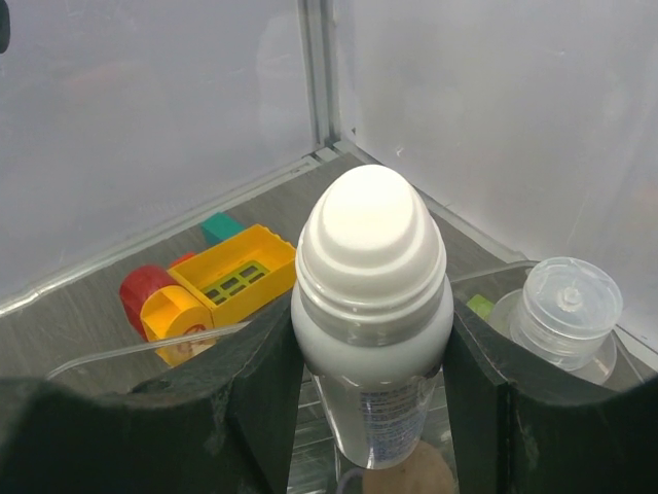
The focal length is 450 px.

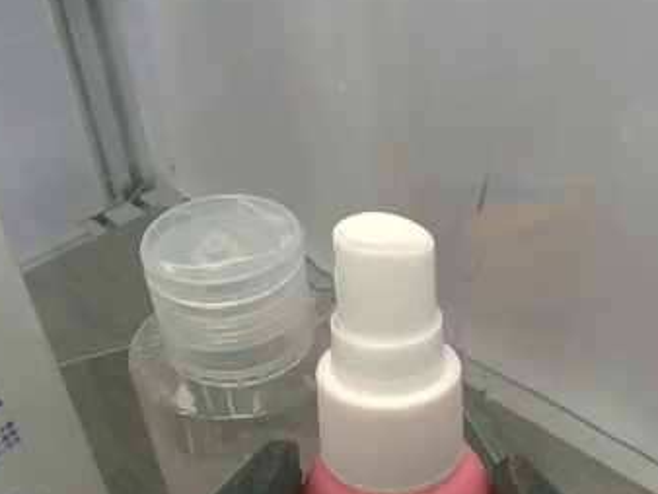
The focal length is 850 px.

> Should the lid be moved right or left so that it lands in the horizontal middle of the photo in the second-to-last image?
left
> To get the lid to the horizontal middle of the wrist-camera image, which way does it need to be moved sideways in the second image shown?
right
